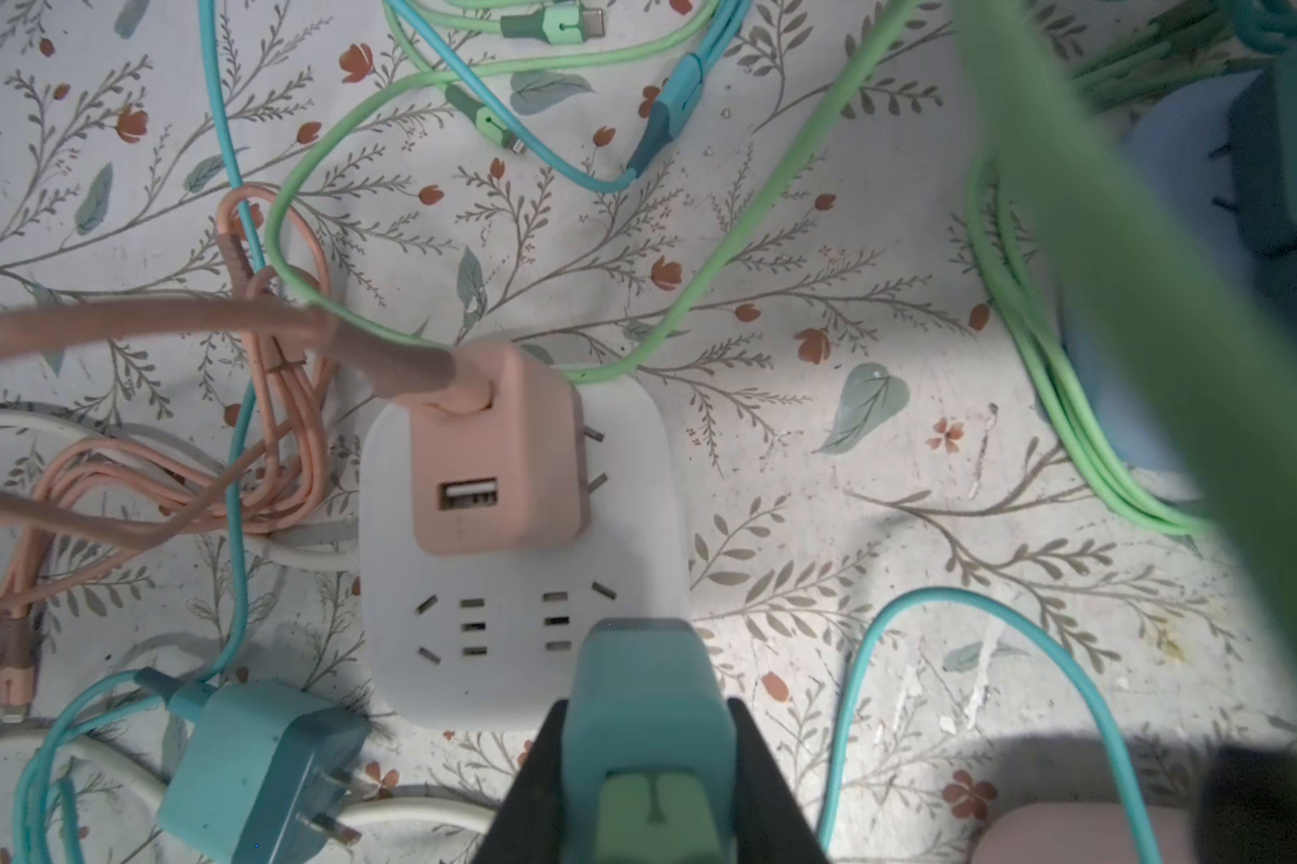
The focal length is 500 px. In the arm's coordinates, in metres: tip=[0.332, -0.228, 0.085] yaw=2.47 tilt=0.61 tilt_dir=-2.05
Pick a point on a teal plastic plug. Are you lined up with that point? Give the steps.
Teal plastic plug: pixel (256, 788)
Where the gripper would land, going straight down: (640, 734)
Offset right in the image: about -0.125 m
Offset up in the image: about -0.038 m
Image right, in the arm's axes = (cos(yaw), sin(yaw)) = (cos(2.47), sin(2.47)) = (-0.783, 0.622)
Image up, in the arm's axes = (-sin(yaw), cos(yaw)) = (-0.622, -0.783)
Move = offset right * image right + offset up * image up = -0.125 * (-0.783, 0.622) + (-0.038) * (-0.622, -0.783) = (0.122, -0.048) m
New position = tip + move = (0.332, -0.228) + (0.122, -0.048) = (0.454, -0.276) m
Distance to move = sqrt(0.122^2 + (-0.048)^2) = 0.131 m
Lined up (within 0.02 m)? 0.131 >= 0.02, so no
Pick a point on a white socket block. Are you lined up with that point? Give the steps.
White socket block: pixel (474, 625)
Where the gripper would land, going straight down: (640, 734)
Offset right in the image: about -0.054 m
Offset up in the image: about 0.009 m
Image right, in the arm's axes = (cos(yaw), sin(yaw)) = (cos(2.47), sin(2.47)) = (-0.783, 0.622)
Image up, in the arm's axes = (-sin(yaw), cos(yaw)) = (-0.622, -0.783)
Move = offset right * image right + offset up * image up = -0.054 * (-0.783, 0.622) + 0.009 * (-0.622, -0.783) = (0.037, -0.041) m
New position = tip + move = (0.332, -0.228) + (0.037, -0.041) = (0.369, -0.269) m
Distance to move = sqrt(0.037^2 + (-0.041)^2) = 0.055 m
Lined up (within 0.02 m)? 0.055 >= 0.02, so no
